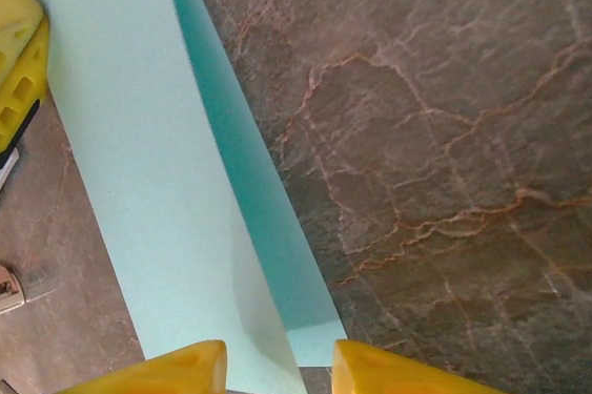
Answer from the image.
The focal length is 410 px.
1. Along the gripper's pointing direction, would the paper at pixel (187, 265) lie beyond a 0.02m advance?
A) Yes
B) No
A
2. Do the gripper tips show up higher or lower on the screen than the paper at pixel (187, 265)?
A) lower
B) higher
A
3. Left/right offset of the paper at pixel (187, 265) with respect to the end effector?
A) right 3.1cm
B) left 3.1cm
B
